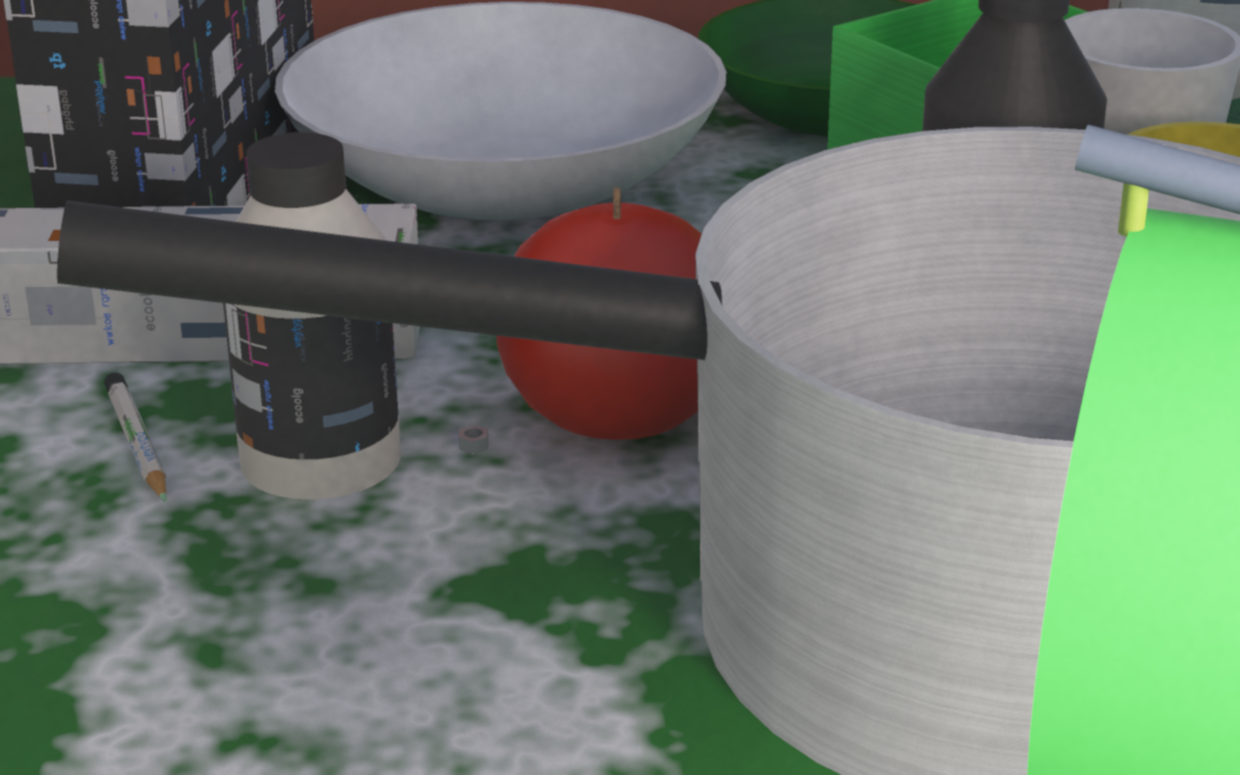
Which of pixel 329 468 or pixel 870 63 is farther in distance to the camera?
pixel 870 63

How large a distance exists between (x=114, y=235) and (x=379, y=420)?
169 millimetres

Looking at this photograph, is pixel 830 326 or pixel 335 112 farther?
pixel 335 112

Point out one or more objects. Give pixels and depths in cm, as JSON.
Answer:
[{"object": "pencil", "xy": [137, 433], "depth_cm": 72.6}]

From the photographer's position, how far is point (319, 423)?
27.09 inches

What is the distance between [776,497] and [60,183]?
38.0cm

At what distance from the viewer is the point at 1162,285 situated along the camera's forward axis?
289 millimetres

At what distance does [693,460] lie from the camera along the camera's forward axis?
0.722m

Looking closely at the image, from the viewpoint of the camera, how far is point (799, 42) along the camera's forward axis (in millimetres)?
1031

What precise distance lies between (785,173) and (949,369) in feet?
0.343

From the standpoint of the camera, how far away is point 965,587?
1.730 feet

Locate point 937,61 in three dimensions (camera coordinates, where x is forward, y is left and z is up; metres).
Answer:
(0.882, -0.130, 0.133)

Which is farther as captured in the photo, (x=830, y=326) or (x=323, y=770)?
(x=830, y=326)

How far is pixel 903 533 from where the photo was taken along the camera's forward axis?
0.528 meters

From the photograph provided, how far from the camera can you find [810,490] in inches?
21.37

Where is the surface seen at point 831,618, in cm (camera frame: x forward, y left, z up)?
(55.5, -5.4, -5.9)

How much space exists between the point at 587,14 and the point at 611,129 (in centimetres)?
6.2

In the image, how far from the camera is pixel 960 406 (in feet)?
2.347
